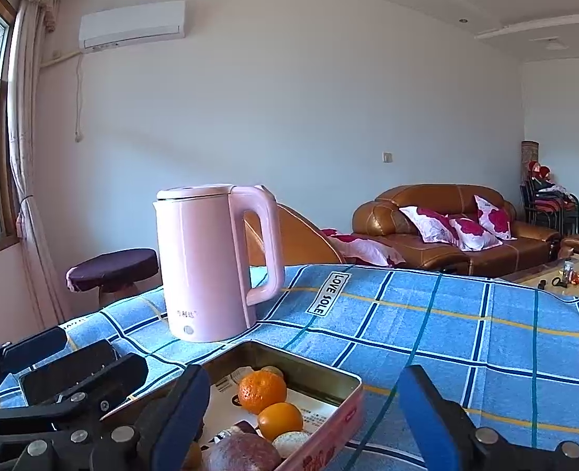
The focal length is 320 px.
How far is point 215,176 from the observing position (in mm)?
2301

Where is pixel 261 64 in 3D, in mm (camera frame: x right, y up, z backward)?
(-227, 1365, -2290)

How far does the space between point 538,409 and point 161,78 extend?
8.437 feet

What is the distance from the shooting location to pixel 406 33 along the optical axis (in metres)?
2.683

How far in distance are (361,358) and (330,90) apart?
257.3 cm

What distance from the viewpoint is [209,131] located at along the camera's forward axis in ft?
7.353

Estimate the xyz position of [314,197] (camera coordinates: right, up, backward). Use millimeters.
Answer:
(200, 312, -2578)

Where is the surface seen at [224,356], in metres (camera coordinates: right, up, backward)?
(-0.070, -0.125, -0.314)

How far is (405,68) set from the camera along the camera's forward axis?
2.733 meters

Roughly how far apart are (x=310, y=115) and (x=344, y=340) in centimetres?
237.4

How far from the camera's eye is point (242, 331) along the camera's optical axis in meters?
0.453

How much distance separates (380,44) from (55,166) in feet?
9.622

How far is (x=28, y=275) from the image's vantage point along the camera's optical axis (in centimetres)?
153.3

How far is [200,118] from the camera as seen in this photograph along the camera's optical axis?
2202 mm

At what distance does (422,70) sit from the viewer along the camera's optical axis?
9.183 feet

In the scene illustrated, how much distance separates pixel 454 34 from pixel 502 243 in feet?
8.338

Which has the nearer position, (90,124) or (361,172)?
(90,124)

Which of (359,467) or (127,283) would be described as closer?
(359,467)

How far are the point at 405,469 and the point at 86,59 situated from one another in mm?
2756

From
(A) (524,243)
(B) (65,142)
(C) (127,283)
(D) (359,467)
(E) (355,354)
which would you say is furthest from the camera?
(A) (524,243)

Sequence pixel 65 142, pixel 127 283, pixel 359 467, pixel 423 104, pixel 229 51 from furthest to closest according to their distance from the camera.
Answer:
pixel 423 104
pixel 229 51
pixel 65 142
pixel 127 283
pixel 359 467

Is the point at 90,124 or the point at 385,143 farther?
the point at 385,143

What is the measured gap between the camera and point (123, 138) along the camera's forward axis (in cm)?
202.7
